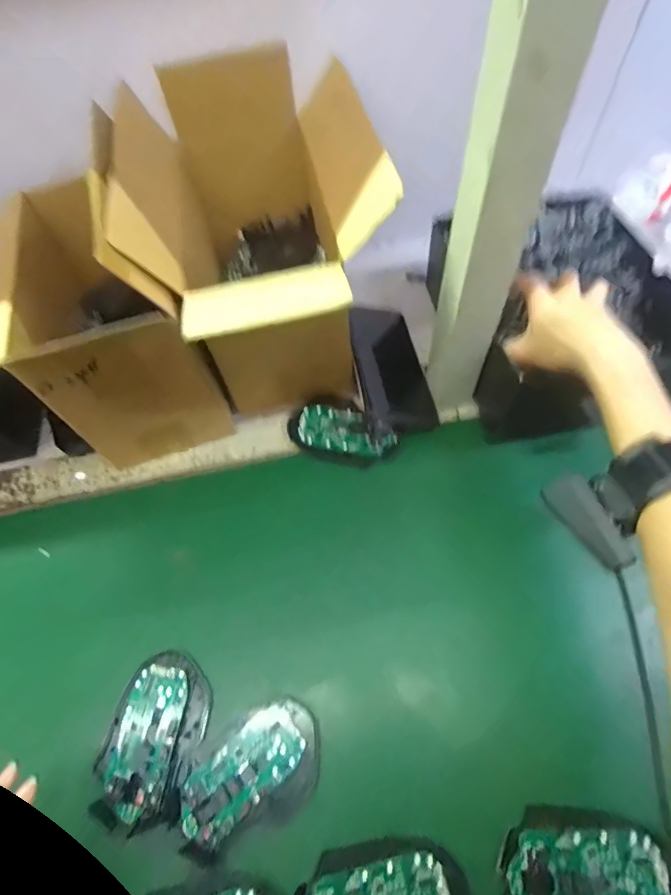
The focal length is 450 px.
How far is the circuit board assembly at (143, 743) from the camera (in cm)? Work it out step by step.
Opposite edges: (182, 652), (122, 832)
Real size ≈ 14.9 cm
Size in pixels = √((182 - 122)² + (832 - 652)²) = 190 px
Distance from the camera = focal length · real size / size in pixels = 450 · 14.9 / 190 = 35.3 cm
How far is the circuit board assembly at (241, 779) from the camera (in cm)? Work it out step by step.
Opposite edges: (314, 715), (183, 851)
Real size ≈ 14.0 cm
Size in pixels = √((314 - 183)² + (851 - 715)²) = 189 px
Distance from the camera = focal length · real size / size in pixels = 450 · 14.0 / 189 = 33.3 cm
